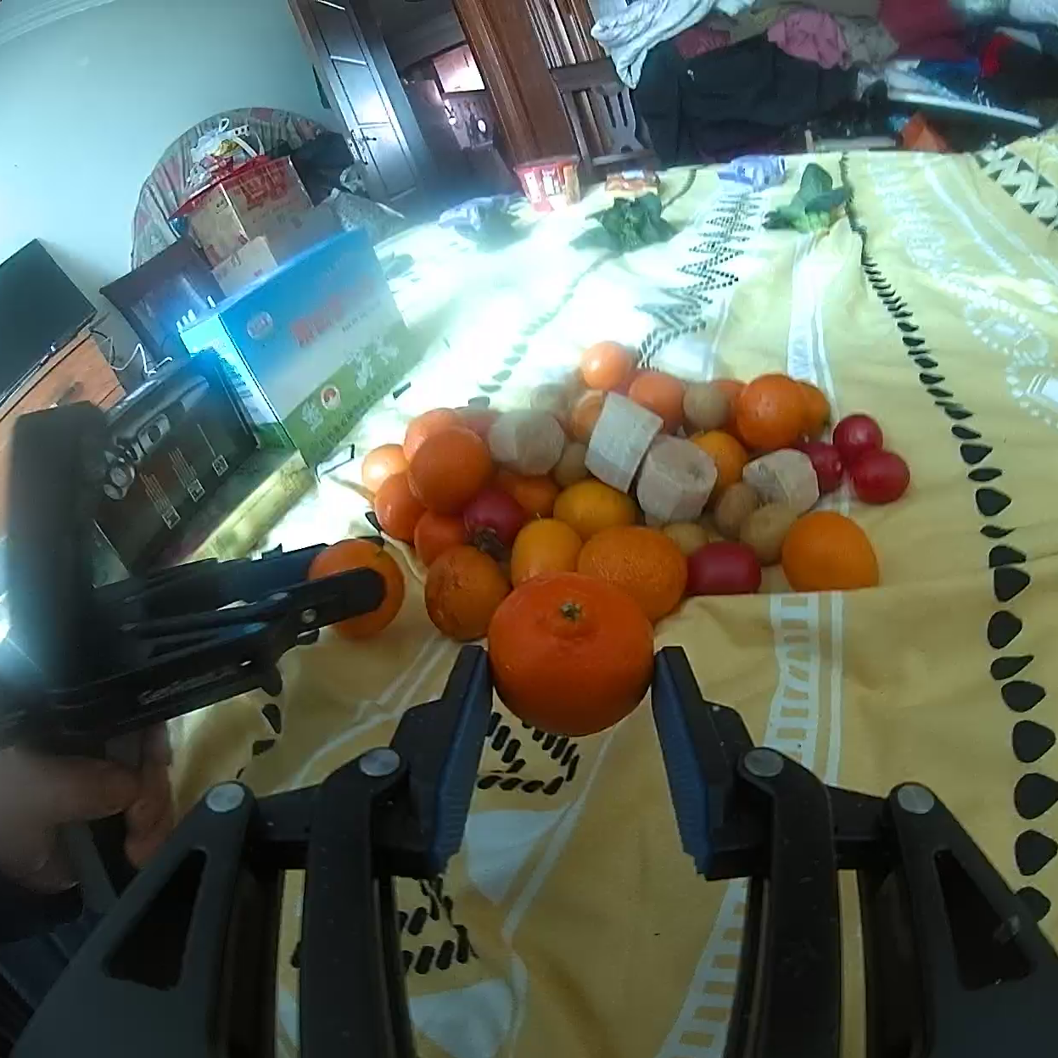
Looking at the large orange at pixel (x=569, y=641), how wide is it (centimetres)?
Close to 3.7 centimetres.
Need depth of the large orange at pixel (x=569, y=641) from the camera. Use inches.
Depth: 4.4 inches.
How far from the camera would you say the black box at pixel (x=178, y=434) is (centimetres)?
Looks like 29.4 centimetres.
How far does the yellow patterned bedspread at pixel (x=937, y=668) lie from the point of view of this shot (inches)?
Its depth is about 5.8 inches.
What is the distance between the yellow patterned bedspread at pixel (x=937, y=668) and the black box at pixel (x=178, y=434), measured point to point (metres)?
About 0.451 metres.
